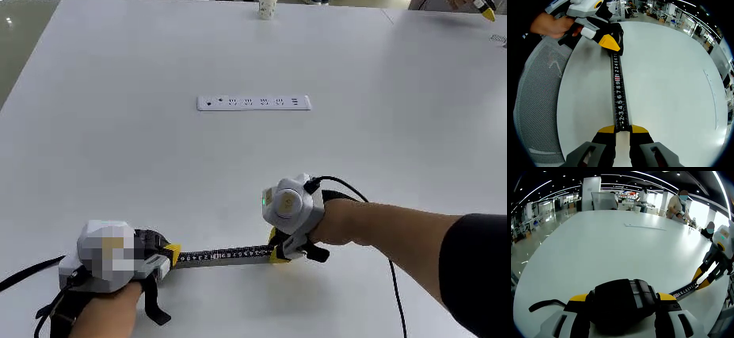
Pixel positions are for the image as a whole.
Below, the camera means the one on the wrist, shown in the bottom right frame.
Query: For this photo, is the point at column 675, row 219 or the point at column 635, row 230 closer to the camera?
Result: point at column 635, row 230
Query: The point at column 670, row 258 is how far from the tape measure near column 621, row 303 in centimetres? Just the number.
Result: 26.4
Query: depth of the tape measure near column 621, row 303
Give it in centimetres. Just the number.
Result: 5.9
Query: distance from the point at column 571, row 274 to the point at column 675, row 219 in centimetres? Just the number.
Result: 156.5
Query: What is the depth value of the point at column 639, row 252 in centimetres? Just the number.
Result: 26.4
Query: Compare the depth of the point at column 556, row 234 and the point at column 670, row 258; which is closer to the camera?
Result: point at column 670, row 258
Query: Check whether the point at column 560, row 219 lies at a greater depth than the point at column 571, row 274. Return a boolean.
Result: True
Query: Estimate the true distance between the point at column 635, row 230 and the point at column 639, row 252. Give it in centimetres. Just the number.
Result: 18.5
